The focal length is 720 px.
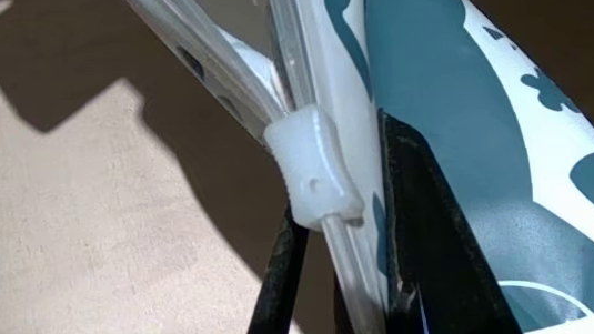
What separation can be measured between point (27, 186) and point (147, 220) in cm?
4.3

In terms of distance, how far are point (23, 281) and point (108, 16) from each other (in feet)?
0.33

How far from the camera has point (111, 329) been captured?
0.714ft

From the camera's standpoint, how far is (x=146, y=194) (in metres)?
0.23

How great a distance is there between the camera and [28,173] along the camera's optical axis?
9.41 inches

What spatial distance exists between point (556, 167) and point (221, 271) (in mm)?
129

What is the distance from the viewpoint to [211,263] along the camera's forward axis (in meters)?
0.22

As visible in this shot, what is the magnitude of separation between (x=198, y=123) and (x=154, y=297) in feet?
0.20

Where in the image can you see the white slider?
(313, 163)

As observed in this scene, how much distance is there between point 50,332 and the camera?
21.9 cm

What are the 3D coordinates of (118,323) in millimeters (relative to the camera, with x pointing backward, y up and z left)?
(-218, -47, 54)

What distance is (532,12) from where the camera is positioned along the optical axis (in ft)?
0.84

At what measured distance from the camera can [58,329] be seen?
0.718ft

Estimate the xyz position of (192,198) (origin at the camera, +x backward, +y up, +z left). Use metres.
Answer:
(-0.232, -0.010, 0.034)

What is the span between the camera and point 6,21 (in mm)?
263
